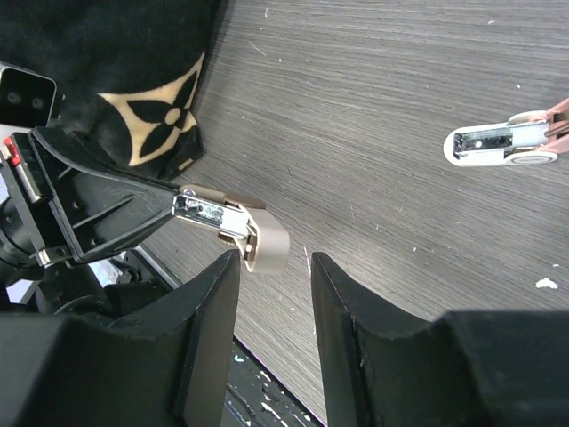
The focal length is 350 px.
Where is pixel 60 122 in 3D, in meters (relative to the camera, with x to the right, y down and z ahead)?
(-0.231, -0.101, 0.365)

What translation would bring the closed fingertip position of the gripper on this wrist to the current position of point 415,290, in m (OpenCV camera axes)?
(0.105, 0.037, 0.114)

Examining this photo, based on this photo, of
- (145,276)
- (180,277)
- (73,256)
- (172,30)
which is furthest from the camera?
(145,276)

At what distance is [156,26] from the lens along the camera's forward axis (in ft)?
1.20

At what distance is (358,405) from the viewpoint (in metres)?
0.07

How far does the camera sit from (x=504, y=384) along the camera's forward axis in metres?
0.03

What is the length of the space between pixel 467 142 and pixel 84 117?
366 mm

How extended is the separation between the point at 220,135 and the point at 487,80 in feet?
0.92

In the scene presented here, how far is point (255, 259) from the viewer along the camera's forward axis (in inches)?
6.17

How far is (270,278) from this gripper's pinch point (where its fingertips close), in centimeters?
20.7

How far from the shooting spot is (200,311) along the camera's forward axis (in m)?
0.08

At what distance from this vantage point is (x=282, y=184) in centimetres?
35.3

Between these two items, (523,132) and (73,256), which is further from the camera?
(73,256)

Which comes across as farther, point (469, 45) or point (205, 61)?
point (205, 61)

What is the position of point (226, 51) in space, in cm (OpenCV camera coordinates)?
(-6.5, -20.3, 42.5)

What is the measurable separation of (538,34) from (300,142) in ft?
0.64

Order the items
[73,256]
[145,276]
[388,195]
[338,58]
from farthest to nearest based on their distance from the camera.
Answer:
1. [145,276]
2. [338,58]
3. [388,195]
4. [73,256]

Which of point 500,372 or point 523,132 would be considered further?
point 523,132

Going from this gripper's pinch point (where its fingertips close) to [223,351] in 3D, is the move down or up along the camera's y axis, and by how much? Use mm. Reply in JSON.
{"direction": "down", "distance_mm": 25}

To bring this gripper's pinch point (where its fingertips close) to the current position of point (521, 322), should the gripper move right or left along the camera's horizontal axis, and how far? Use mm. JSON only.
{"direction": "right", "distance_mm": 26}

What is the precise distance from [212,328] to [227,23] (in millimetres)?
432

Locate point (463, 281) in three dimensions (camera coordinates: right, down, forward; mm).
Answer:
(129, 45, 244)

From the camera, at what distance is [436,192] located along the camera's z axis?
261 millimetres

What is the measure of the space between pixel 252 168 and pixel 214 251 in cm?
10.6

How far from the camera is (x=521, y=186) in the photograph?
0.23 meters

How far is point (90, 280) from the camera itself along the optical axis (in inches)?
14.59

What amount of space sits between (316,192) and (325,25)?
0.16 metres
